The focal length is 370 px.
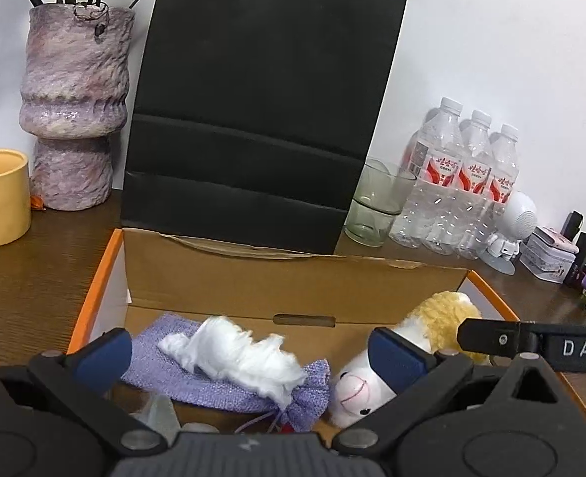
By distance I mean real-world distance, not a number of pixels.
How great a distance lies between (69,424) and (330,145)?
1.226ft

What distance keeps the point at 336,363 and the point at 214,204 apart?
216 mm

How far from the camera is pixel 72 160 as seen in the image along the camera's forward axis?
36.3cm

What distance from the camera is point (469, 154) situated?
50.1 centimetres

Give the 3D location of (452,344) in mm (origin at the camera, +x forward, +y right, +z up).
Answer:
(210, 100, -64)

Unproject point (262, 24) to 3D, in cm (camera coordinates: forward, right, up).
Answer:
(33.0, -2.6, 21.5)

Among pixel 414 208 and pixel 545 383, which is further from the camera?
pixel 414 208

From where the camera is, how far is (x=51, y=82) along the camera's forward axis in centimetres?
29.9

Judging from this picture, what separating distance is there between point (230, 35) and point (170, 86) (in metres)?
0.081

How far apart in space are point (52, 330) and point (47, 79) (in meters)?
0.255

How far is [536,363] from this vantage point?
0.268ft

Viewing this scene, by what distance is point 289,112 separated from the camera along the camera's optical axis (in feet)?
1.223

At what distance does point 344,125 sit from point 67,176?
31.6cm

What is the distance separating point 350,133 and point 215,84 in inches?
5.93

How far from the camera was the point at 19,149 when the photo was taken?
0.431 m

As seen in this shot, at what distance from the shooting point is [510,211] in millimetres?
550

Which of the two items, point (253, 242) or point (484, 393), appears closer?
point (484, 393)

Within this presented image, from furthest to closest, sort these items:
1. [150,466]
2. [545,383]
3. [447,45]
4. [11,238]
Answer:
[447,45] → [11,238] → [545,383] → [150,466]

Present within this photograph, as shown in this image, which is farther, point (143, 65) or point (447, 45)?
point (447, 45)

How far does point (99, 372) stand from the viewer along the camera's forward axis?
10.0 centimetres

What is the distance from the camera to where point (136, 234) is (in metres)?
0.255

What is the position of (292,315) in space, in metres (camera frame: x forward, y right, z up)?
(0.324, 0.000, -0.067)

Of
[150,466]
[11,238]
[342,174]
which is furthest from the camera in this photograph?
[342,174]
